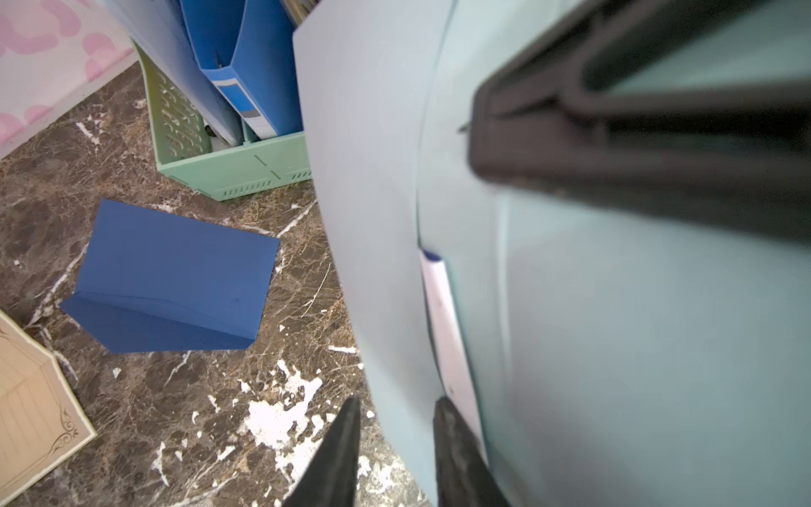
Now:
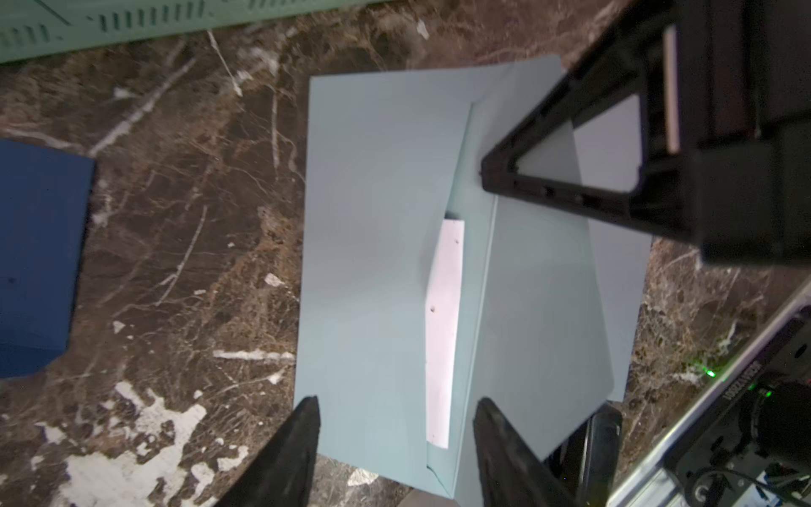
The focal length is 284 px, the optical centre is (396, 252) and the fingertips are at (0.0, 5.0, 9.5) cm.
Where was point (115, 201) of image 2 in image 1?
[286, 260]
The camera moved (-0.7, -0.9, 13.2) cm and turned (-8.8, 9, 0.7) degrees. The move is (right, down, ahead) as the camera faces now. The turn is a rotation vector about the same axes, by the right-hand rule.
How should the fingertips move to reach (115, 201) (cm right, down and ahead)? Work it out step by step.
Match in image 1: (286, 260)
Lens distortion: small
Corrected for the turn = (286, 260) rotated by (8.8, -9, -0.7) degrees = (230, 217)
Shift in x = 230 - 115 = 115 px
Pixels from centre = 230 - 396 = -166 px
Depth = (focal length · move right - pixels from centre · move ahead) / shift = (284 · (-0.7) - (-166) · 13.2) / 115 = (-198.8 - (-2191.2)) / 115 = 1992.4 / 115 = 17.3 cm
Right of the camera ≈ -17.2 cm
Down from the camera ≈ -2.9 cm
Offset = (right, down, depth) - fingertips = (-17.2, -2.9, 17.3) - (0.0, 5.0, 9.5) = (-17.2, -7.9, 7.8) cm
Between the fingers? no
